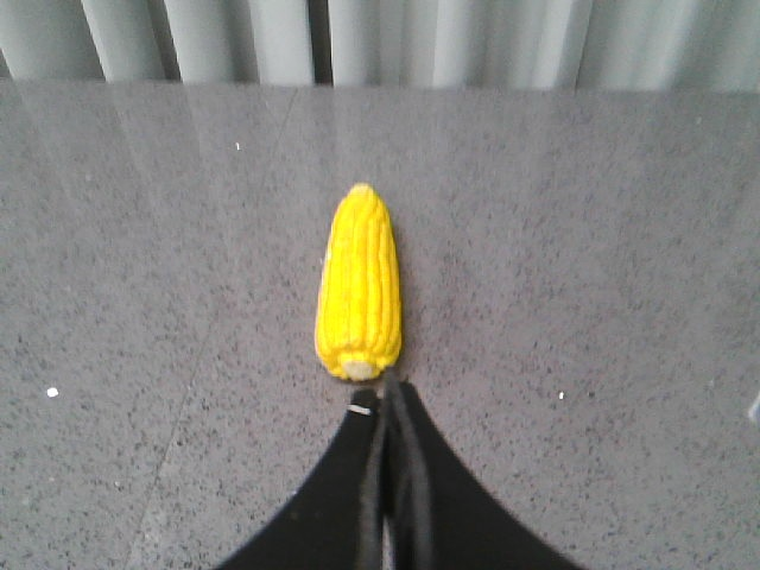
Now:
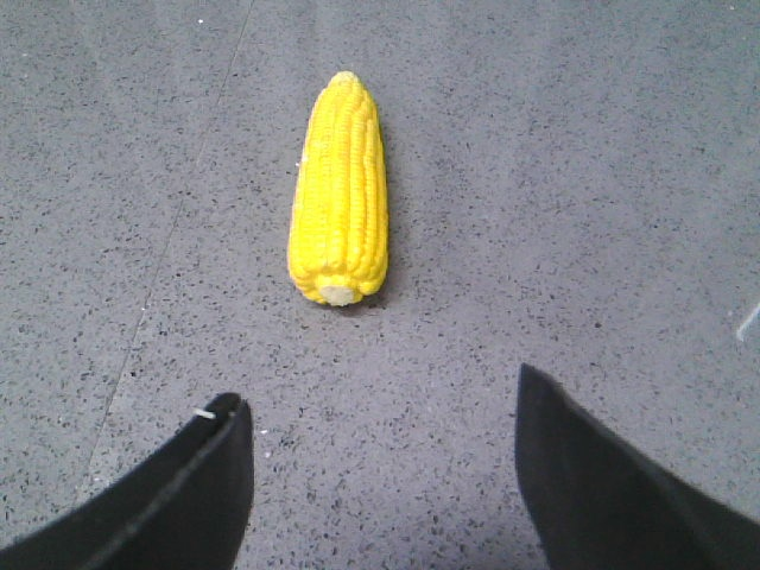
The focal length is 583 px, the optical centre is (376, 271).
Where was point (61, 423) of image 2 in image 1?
[117, 487]
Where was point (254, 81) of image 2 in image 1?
[284, 194]
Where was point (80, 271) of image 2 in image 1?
[134, 356]
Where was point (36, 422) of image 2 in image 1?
[95, 486]
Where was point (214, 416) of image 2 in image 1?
on the gripper
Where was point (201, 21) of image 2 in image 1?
[238, 147]
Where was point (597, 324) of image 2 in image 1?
[591, 394]
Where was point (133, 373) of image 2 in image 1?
[180, 443]
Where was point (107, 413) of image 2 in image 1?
[157, 478]
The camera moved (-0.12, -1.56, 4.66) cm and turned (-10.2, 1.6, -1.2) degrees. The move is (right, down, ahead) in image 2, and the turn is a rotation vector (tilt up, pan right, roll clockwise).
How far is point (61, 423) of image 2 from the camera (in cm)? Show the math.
In image 1: (117, 487)
Lens distortion: small
With the camera's turn undone = (117, 487) rotated by (10.2, -1.6, 1.2) degrees = (107, 372)
Disparity in y = 372 − 423 = -51 px
Pixels from centre = 372 − 271 = 101 px
Depth = (focal length × move down − pixels from centre × move ahead) ÷ disparity = (583 × (-1.56) − 101 × 4.66) ÷ (-51) = (-909.48 − 470.66) ÷ (-51) = -1380.14 ÷ (-51) = 27.1 cm
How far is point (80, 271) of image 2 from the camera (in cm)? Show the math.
In image 1: (134, 356)
Lens distortion: small
With the camera's turn undone = (134, 356) rotated by (10.2, -1.6, 1.2) degrees = (116, 247)
Disparity in x = 116 − 80 = 36 px
Pixels from centre = 116 − 376 = -260 px
Depth = (focal length × move right − pixels from centre × move ahead) ÷ disparity = (583 × (-0.12) − (-260) × 4.66) ÷ 36 = (-69.96 − (-1211.6)) ÷ 36 = 1141.64 ÷ 36 = 31.7 cm
